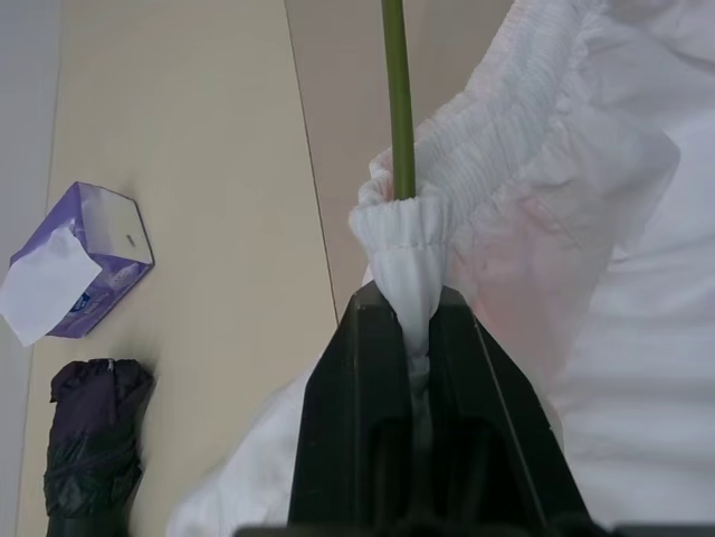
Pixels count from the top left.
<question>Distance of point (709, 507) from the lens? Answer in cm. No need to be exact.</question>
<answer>The distance between the lens and point (709, 507) is 16 cm.</answer>
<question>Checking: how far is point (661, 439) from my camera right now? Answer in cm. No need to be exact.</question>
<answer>Along the camera's viewing axis, point (661, 439) is 18 cm out.</answer>
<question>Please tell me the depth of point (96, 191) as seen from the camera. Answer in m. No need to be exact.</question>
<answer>Point (96, 191) is at a depth of 0.40 m.</answer>
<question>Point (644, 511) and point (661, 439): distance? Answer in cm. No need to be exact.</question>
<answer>Measured in 3D, the distance from point (644, 511) to point (661, 439) is 3 cm.</answer>
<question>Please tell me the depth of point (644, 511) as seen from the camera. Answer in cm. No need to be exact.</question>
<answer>Point (644, 511) appears at a camera distance of 17 cm.</answer>
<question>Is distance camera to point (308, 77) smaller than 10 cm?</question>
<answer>No.</answer>
